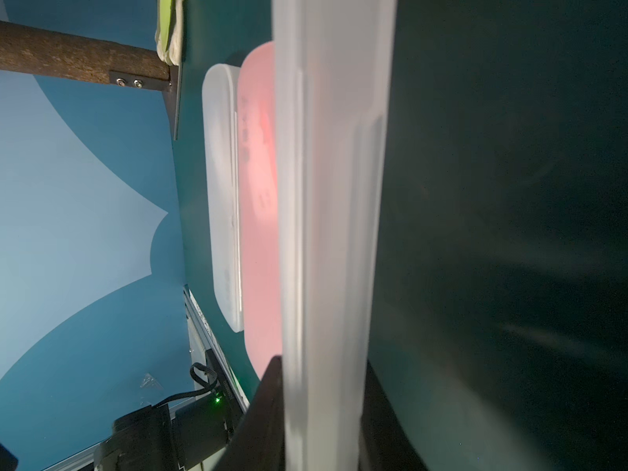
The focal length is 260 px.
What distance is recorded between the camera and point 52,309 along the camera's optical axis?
1.553 ft

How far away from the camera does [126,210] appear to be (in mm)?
488

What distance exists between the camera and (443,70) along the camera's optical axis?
3.12 inches

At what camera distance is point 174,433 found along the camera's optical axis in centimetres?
32.6

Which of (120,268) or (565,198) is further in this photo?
(120,268)

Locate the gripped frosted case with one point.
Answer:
(330, 204)

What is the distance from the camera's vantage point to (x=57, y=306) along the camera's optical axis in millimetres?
475

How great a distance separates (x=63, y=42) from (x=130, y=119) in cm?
15.7

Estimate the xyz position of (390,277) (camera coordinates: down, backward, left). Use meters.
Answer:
(0.015, -0.109, -0.031)

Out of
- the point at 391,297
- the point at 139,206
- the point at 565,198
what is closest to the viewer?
the point at 565,198

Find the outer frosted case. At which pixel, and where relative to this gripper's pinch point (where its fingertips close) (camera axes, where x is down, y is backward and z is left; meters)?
(220, 183), offset (-0.087, -0.119, 0.081)

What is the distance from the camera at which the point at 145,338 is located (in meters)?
0.58

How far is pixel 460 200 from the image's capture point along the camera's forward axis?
0.08 metres

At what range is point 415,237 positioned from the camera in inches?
3.80

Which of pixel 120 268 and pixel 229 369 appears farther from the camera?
pixel 120 268

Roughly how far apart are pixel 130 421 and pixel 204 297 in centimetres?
16.0

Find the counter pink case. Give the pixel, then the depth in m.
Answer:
[258,224], 0.170 m

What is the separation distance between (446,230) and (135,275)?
1.989 ft

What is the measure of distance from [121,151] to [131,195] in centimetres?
7.4

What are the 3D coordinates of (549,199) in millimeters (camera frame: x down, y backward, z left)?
(-8, -65, -57)
